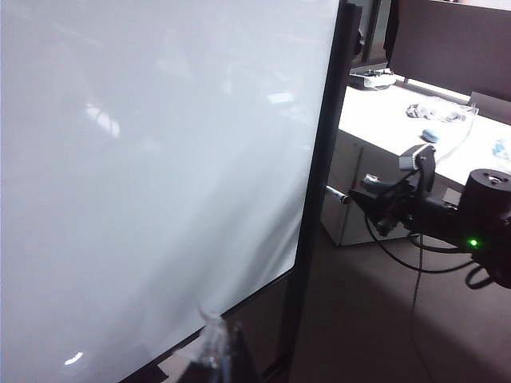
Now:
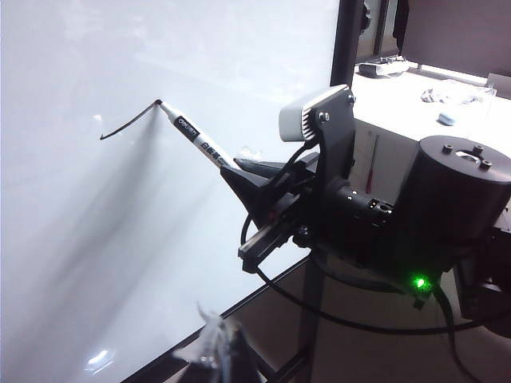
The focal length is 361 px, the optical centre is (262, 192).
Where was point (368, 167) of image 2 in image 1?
[352, 177]
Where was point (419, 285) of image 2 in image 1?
moved
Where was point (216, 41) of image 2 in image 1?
[213, 63]
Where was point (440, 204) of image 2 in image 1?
moved
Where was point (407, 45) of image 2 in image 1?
[395, 56]
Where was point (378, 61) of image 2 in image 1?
[367, 73]
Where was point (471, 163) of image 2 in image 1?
moved
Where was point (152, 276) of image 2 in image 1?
[137, 290]
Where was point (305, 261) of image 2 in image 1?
[288, 273]
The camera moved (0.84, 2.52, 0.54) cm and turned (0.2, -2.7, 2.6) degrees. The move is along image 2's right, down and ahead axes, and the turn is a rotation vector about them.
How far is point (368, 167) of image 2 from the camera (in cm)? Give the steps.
In image 1: (352, 177)
Lens distortion: small
Corrected for the turn = (352, 177) rotated by (-0.2, 2.7, -2.6) degrees = (370, 174)
Parallax in y = 174 − 167 = 7 px, too small to triangulate
Depth by eye ≈ 157.7 cm
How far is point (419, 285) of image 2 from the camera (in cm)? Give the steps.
In image 1: it moved, so can't triangulate
Depth by eye ≈ 24.3 cm
